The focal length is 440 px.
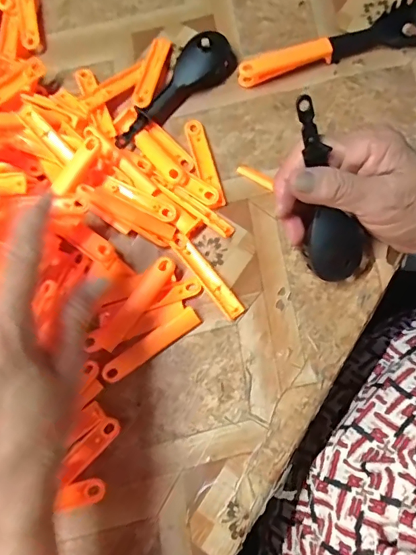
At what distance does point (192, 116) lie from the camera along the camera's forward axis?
35.6cm

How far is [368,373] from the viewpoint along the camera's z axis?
0.38 meters

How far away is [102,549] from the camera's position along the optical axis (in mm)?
274

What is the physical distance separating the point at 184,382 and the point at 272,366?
0.202 feet

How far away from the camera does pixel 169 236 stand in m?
0.32

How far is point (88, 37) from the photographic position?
1.244ft

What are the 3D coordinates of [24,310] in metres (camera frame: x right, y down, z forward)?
(-0.089, 0.016, 0.212)

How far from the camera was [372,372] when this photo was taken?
379mm

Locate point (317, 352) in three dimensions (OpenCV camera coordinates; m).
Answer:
(0.076, 0.052, 0.305)

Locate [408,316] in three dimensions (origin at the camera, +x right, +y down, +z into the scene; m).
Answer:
(0.200, 0.039, 0.437)

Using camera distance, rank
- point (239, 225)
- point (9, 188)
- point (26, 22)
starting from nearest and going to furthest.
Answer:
point (9, 188), point (239, 225), point (26, 22)

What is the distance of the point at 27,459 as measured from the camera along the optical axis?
19.8 centimetres

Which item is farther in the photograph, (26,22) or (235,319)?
(26,22)

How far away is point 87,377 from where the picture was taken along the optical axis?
0.956ft

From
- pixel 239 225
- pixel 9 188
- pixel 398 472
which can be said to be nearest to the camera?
pixel 398 472

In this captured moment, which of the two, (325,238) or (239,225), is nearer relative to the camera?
(325,238)

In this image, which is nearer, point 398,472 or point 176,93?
point 398,472

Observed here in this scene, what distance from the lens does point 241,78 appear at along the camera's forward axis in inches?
13.82

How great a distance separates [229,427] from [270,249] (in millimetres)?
129

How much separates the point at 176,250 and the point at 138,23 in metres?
0.21

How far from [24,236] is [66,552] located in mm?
199

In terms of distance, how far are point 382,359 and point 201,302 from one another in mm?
178

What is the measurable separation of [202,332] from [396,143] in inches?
6.81
